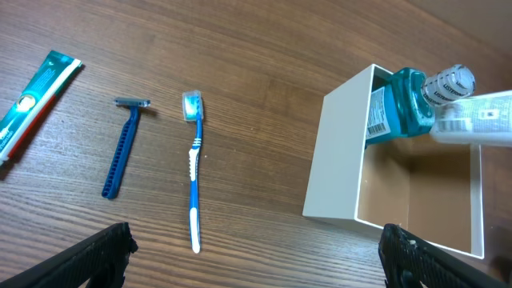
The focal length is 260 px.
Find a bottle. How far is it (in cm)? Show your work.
Position in the image: (404, 101)
Edge pixels: (412, 68), (424, 133)
Size in pixels = sqrt((424 - 412)**2 + (133 - 68)**2) = 66 px
Actual size ~ 7.1 cm
Distance = focal length * actual size / size in pixels = 260 * 7.1 / 66 = 28.0 cm
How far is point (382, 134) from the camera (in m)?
0.308
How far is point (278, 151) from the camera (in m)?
0.351
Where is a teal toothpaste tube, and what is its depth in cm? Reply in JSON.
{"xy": [59, 65], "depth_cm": 27.9}
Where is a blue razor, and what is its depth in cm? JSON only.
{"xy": [134, 103], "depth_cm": 29.1}
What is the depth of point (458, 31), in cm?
56.0
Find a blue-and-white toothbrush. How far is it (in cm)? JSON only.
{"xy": [193, 102], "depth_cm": 31.3}
